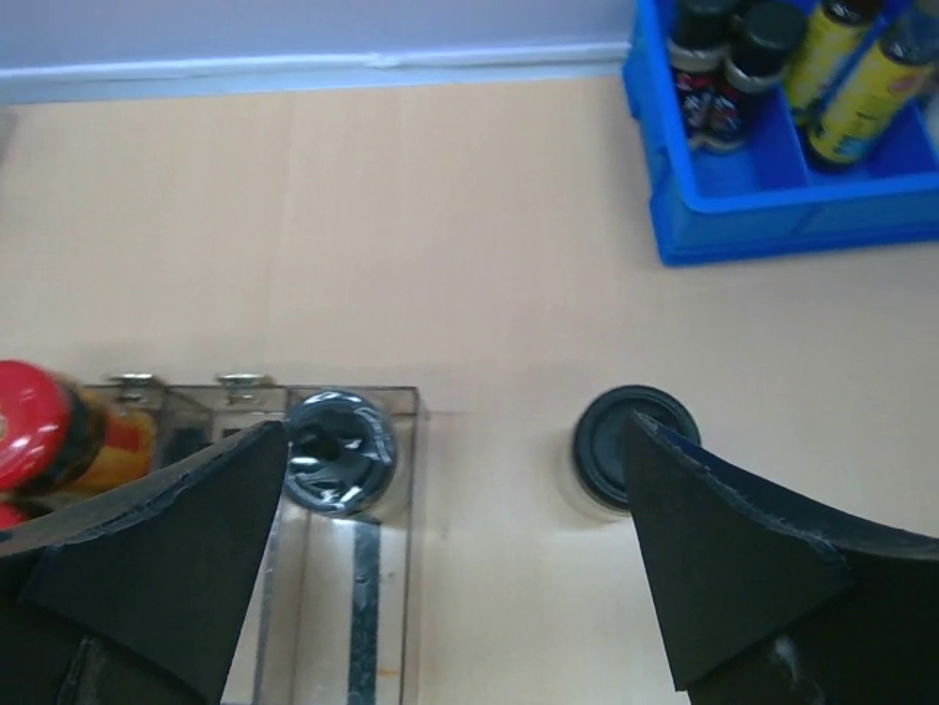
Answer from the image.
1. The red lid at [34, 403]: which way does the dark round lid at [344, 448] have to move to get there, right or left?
left
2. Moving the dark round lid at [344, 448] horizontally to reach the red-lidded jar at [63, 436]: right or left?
left
